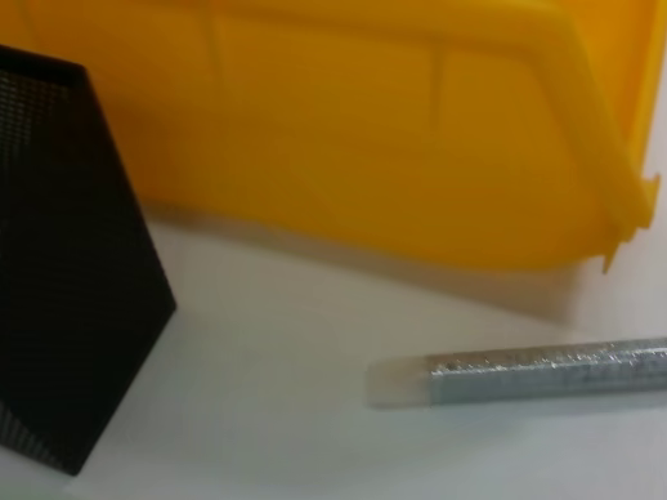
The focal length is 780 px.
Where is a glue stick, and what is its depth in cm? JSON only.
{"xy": [528, 374], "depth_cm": 24.2}
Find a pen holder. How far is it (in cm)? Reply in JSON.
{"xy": [14, 324], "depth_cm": 20.2}
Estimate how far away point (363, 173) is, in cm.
24.6
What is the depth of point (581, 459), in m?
0.238
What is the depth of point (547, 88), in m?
0.189
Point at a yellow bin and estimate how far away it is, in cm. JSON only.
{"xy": [361, 129], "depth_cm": 22.8}
